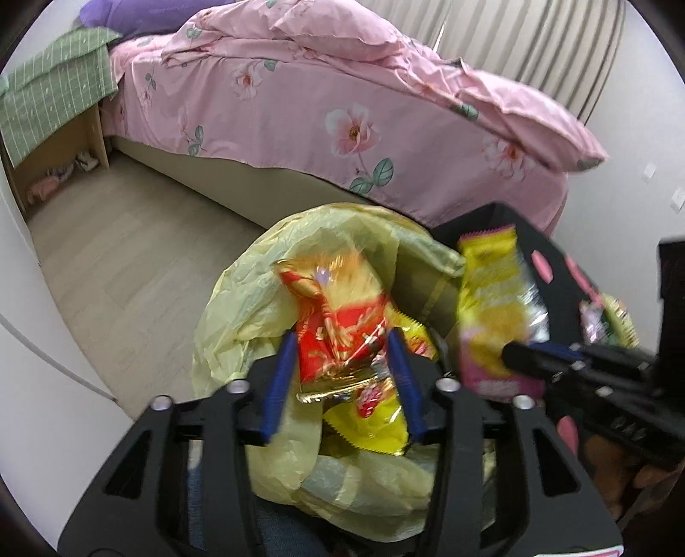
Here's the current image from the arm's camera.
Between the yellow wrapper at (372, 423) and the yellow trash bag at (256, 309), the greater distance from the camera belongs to the yellow wrapper.
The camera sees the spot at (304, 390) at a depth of 11.1 cm.
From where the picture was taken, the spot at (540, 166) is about 35.6 cm away.
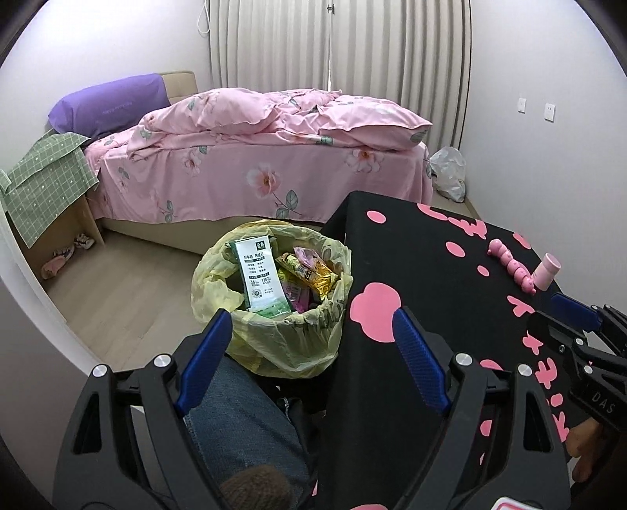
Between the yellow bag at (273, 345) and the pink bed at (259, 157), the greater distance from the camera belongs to the pink bed.
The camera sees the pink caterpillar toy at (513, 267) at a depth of 33.6 cm.
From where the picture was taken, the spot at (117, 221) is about 111.3 cm away.
